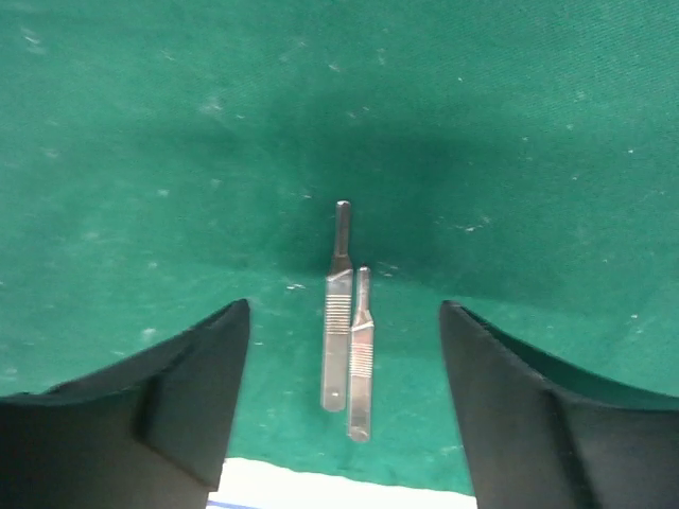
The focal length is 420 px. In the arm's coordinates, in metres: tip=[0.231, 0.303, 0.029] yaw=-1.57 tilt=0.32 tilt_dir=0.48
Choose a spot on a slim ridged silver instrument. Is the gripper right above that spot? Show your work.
Slim ridged silver instrument: pixel (341, 276)
Spot straight below the gripper: (350, 284)
Error right in the picture ≈ -0.004 m
Error up in the picture ≈ 0.003 m
Picture right, in the arm's axes = (cos(yaw), sin(yaw)) = (cos(-1.57), sin(-1.57)) = (0.001, -1.000)
Picture up, in the arm's axes = (-sin(yaw), cos(yaw)) = (1.000, 0.001)
Move = error right × picture right + error up × picture up = -0.004 × (0.001, -1.000) + 0.003 × (1.000, 0.001) = (0.003, 0.004) m
New position = tip + move = (0.231, 0.303) + (0.003, 0.004) = (0.234, 0.307) m
Distance to move = √(0.003² + 0.004²) = 0.005 m
Lined up (within 0.02 m)? 0.005 < 0.02, so yes
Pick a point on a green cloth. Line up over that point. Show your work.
Green cloth: pixel (185, 140)
Spot straight below the gripper: (350, 284)
Error right in the picture ≈ -0.053 m
Error up in the picture ≈ 0.056 m
Picture right, in the arm's axes = (cos(yaw), sin(yaw)) = (cos(-1.57), sin(-1.57)) = (0.001, -1.000)
Picture up, in the arm's axes = (-sin(yaw), cos(yaw)) = (1.000, 0.001)
Move = error right × picture right + error up × picture up = -0.053 × (0.001, -1.000) + 0.056 × (1.000, 0.001) = (0.056, 0.053) m
New position = tip + move = (0.231, 0.303) + (0.056, 0.053) = (0.287, 0.356) m
Distance to move = √(0.056² + 0.053²) = 0.077 m
Lined up before the move (within 0.02 m)? 0.077 ≥ 0.02, so no
